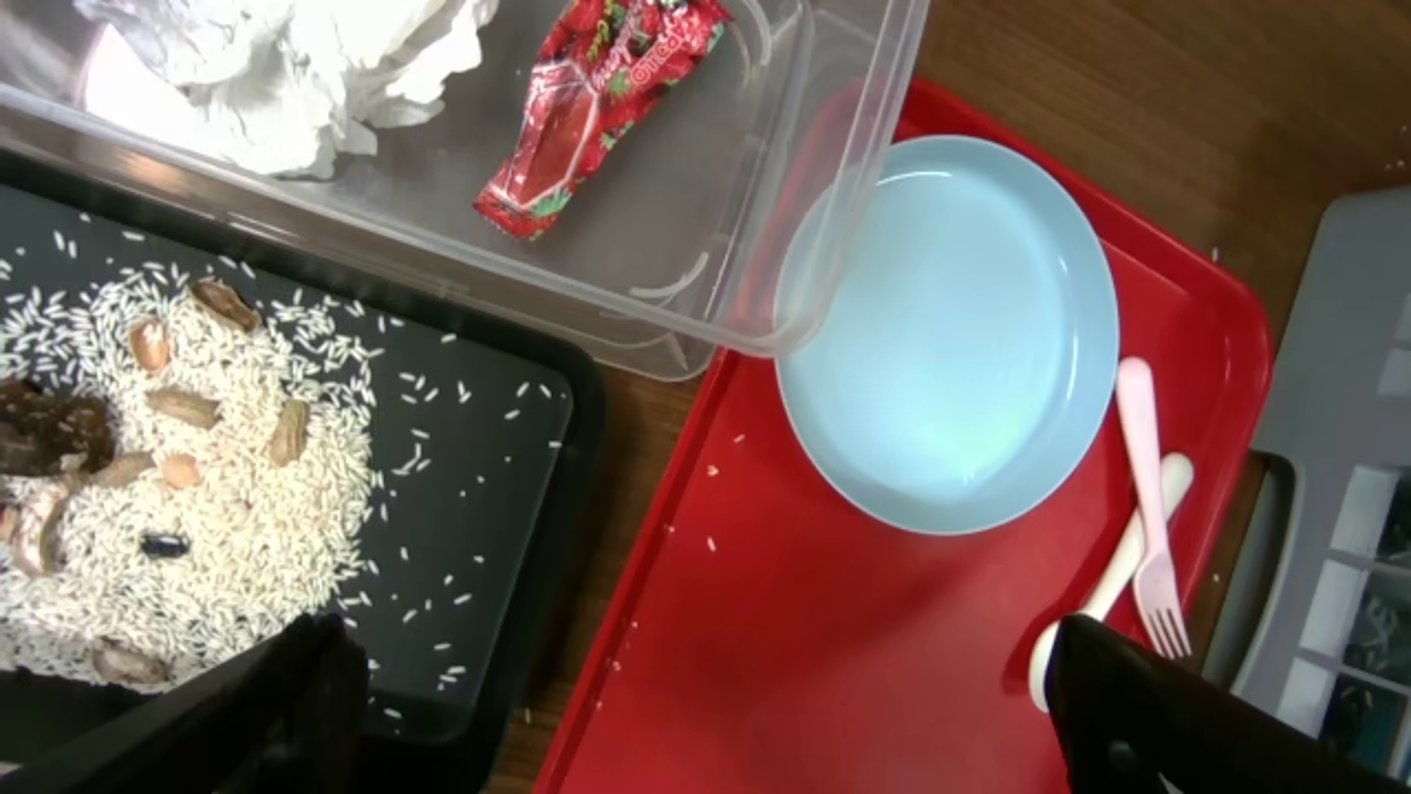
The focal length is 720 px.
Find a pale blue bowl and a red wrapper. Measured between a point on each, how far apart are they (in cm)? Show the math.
Pale blue bowl: at (949, 382), depth ≈ 35.1 cm
Red wrapper: at (625, 45), depth ≈ 29.0 cm
Gap in the image plane ≈ 20.4 cm
Depth gap = 35.1 − 29.0 = 6.1 cm
Total distance = √(gap in the image plane² + depth gap²) = √(20.4² + 6.1²) = 21.3 cm
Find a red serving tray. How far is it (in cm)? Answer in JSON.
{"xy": [805, 669], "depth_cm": 33.8}
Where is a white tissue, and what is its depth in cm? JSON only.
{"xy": [287, 69], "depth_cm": 25.3}
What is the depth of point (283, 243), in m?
0.270
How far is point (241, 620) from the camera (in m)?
0.271
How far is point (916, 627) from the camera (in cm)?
35.3
